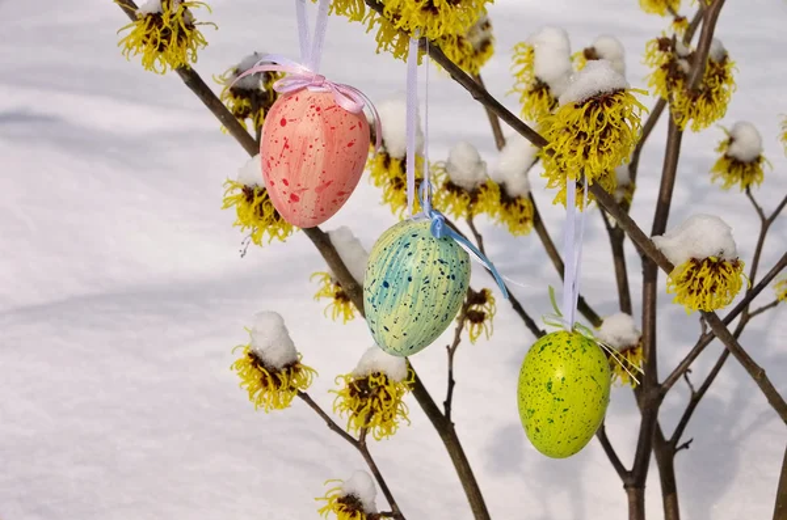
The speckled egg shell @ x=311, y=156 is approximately four centimetres in width.
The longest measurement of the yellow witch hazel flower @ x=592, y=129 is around six centimetres.
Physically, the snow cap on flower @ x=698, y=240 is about four centimetres in length.
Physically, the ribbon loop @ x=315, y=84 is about six centimetres in length.
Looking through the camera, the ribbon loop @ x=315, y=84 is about sixty centimetres away.
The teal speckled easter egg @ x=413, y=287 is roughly four centimetres across.
